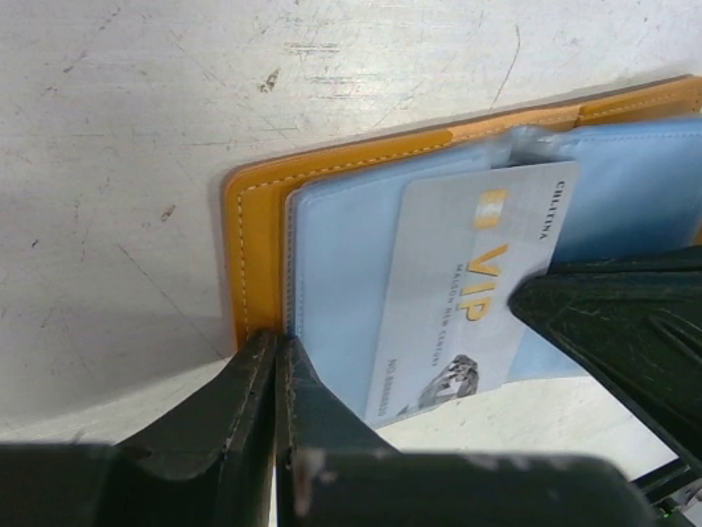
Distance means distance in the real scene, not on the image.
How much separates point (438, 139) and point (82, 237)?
3.34 inches

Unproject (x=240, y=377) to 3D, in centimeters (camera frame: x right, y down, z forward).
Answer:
(-2.1, 2.1, 10.6)

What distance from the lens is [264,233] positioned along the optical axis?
0.13 m

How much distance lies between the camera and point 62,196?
0.10 meters

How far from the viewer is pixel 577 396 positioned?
0.29 m

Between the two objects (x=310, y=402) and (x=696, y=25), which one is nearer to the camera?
(x=310, y=402)

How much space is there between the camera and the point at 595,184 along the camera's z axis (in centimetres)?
16.6

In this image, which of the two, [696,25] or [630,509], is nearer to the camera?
[630,509]

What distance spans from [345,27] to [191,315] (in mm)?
73

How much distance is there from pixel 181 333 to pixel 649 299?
124 mm

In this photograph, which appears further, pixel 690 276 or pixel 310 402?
pixel 690 276

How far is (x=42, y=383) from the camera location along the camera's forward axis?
0.401 feet

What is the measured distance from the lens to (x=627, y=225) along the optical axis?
0.18 metres

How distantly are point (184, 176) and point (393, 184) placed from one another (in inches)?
1.92

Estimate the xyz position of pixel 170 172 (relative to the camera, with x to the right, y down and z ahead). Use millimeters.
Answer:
(-36, -18, 113)

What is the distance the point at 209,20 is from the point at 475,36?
2.54 inches

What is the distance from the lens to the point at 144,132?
0.10 metres

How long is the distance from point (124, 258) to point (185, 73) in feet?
0.13

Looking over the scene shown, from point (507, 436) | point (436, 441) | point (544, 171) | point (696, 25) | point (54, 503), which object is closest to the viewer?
point (54, 503)

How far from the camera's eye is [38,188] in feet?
0.33

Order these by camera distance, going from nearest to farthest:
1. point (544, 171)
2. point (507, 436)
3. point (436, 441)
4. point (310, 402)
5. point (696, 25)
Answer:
point (310, 402) → point (544, 171) → point (696, 25) → point (436, 441) → point (507, 436)

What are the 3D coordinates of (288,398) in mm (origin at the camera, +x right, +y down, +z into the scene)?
(-11, 23, 95)

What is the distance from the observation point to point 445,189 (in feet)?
0.47
